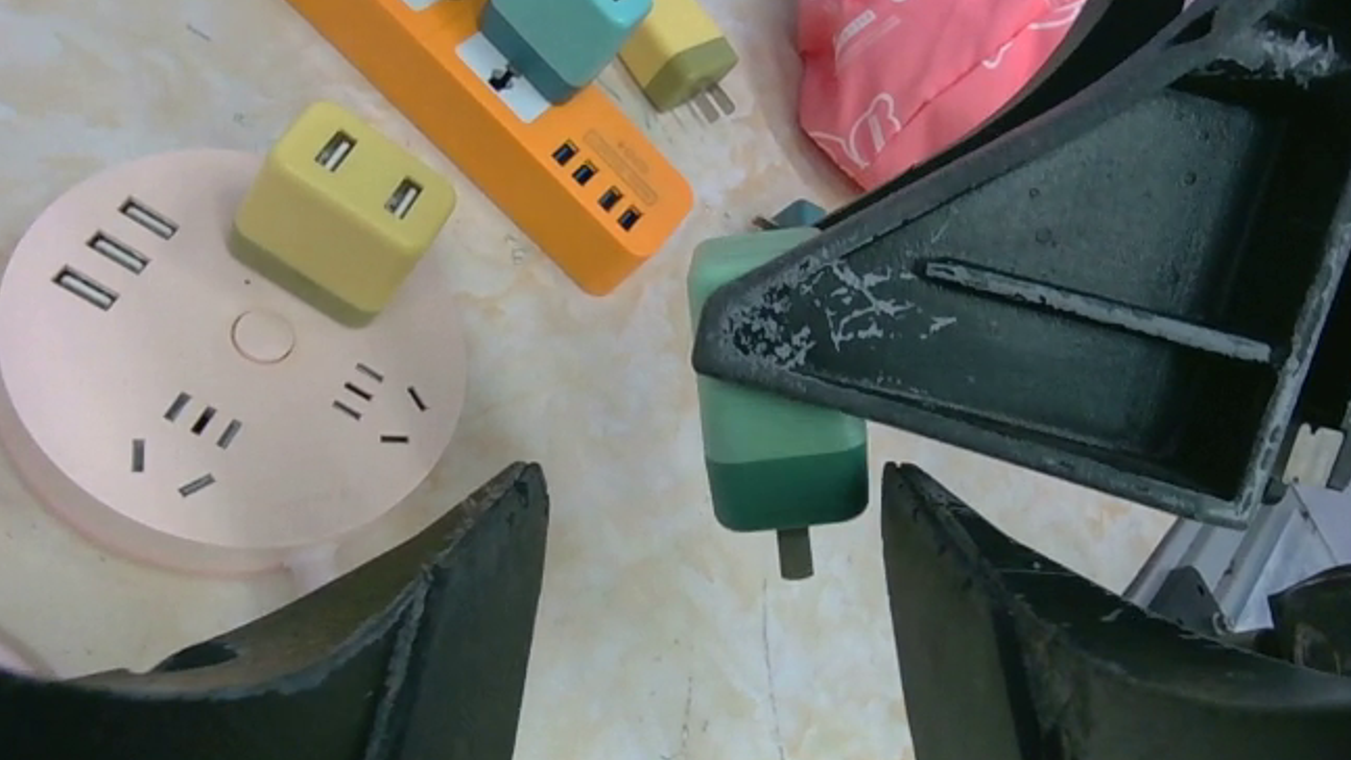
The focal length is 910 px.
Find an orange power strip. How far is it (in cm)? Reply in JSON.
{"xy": [504, 101], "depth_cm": 30.0}
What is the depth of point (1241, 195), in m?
0.126
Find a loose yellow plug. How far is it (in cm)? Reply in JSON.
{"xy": [685, 44], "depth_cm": 37.9}
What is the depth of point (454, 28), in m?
0.299
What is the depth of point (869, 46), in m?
0.412
